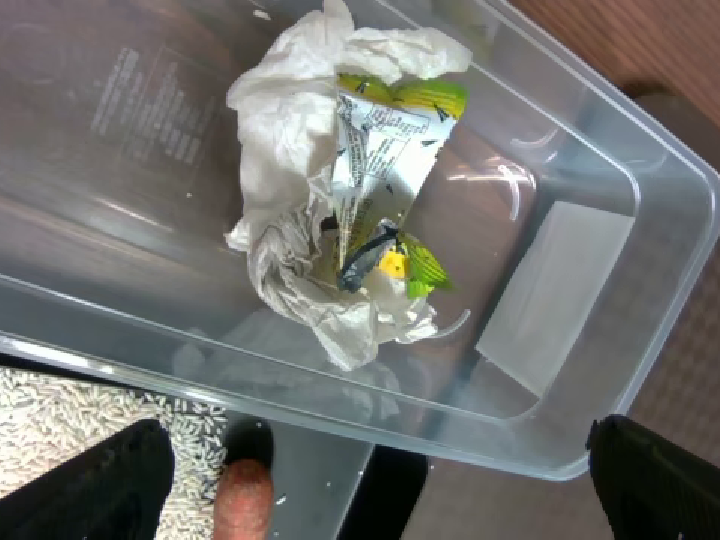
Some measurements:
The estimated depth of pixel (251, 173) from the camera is one hundred ninety-eight millimetres.
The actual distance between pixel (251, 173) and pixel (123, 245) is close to sixty-four millimetres.
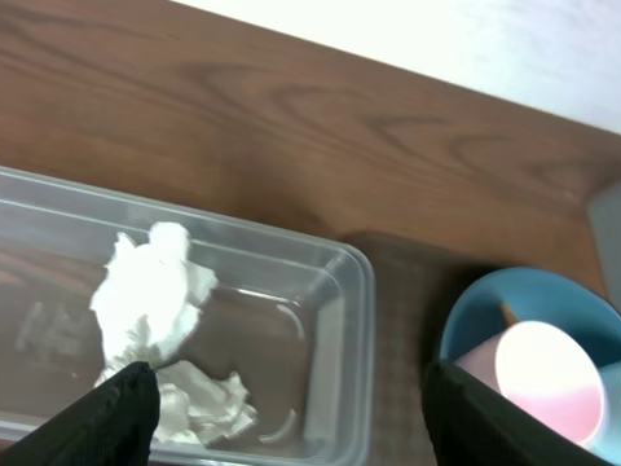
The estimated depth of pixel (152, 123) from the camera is three hundred eighty-nine millimetres.
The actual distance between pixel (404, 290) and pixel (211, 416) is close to one hundred ninety-nine millimetres.
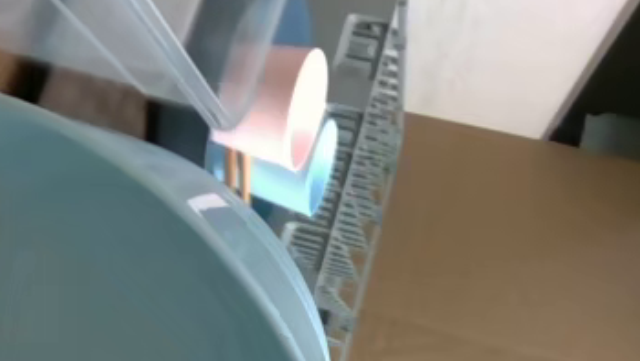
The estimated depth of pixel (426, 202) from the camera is one thousand one hundred seventy-nine millimetres.
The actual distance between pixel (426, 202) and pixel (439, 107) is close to one hundred eighty-six millimetres.
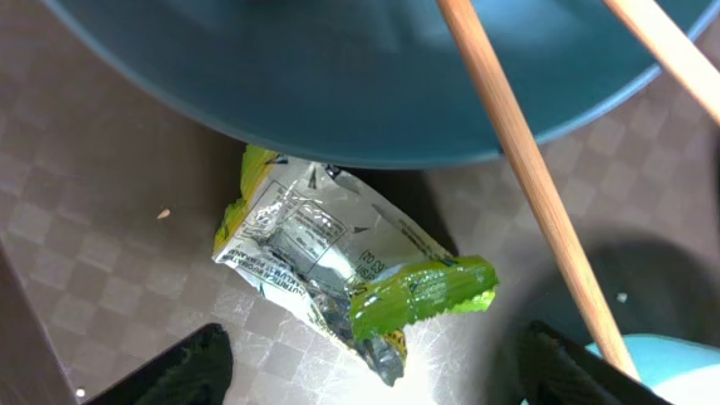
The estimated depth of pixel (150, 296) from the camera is one hundred forty-eight millimetres.
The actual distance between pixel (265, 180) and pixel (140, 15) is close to fifty-four millimetres.
